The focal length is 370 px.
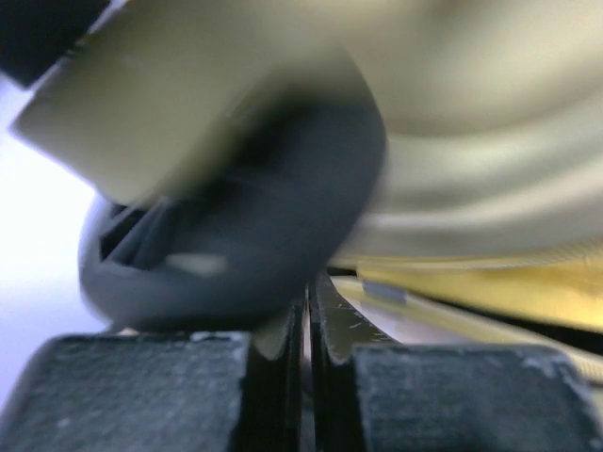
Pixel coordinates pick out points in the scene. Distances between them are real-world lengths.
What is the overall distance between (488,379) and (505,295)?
0.195 metres

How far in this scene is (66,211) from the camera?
401 mm

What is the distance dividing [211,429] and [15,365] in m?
0.481

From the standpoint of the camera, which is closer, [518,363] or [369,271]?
[518,363]

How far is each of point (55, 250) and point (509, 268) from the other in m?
0.435

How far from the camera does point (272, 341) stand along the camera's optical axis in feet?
0.245

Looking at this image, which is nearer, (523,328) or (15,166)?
(523,328)

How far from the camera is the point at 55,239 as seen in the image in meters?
0.397

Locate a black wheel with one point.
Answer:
(236, 236)

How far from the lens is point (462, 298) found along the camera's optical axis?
0.213 m

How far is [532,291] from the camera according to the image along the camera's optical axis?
194mm

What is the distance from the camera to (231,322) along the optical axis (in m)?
0.084

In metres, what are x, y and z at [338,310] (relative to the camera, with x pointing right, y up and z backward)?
(0.008, -0.022, -0.096)

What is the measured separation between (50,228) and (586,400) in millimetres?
470

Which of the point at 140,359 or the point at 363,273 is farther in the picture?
the point at 363,273

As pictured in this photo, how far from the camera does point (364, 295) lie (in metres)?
0.243

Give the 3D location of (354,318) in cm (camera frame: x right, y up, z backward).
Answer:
(1.2, -2.3, -9.0)

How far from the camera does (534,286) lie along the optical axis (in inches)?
7.68
